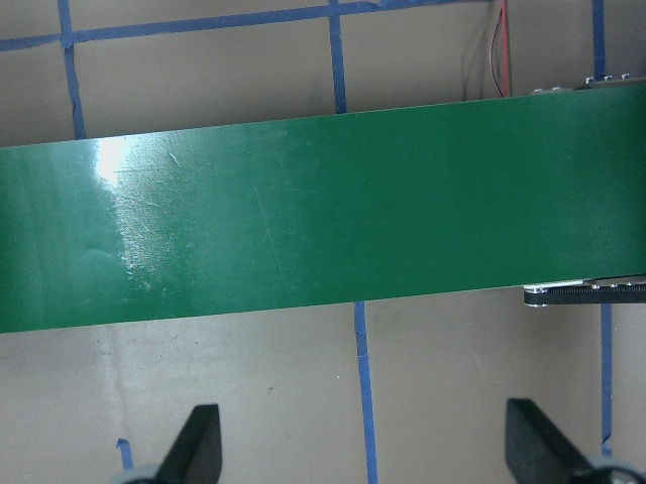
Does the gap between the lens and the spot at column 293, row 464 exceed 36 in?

no

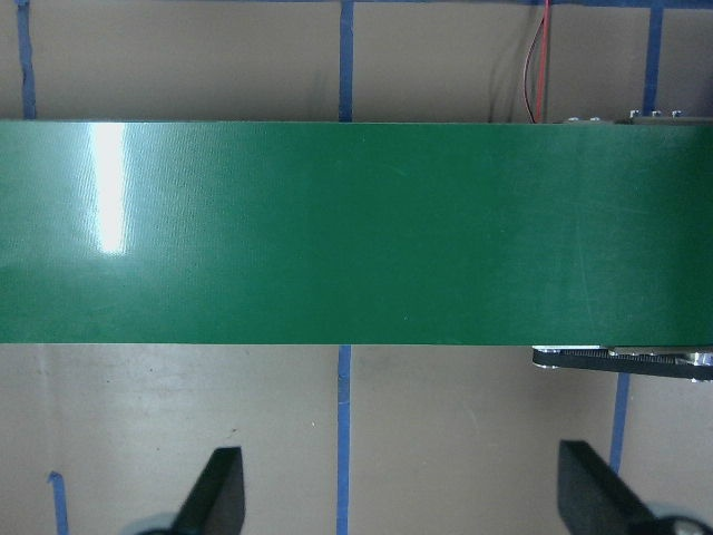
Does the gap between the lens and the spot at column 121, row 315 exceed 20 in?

no

